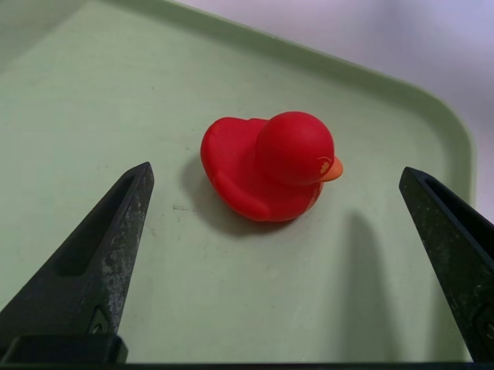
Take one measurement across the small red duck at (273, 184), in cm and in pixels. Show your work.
Physical span ≈ 3.7 cm
Opposite edges: (267, 119), (277, 221)
Apparent span = √((277 − 267)² + (221 − 119)²) = 102 px
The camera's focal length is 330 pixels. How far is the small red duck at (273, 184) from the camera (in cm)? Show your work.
Distance from the camera = focal length × physical span ÷ apparent span = 330 × 3.7 ÷ 102 = 12.0 cm
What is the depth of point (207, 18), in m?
0.188
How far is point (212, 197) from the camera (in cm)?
14.0
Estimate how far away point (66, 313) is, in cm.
6.5
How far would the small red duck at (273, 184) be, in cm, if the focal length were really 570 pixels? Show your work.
Distance from the camera = focal length × physical span ÷ apparent span = 570 × 3.7 ÷ 102 = 20.7 cm
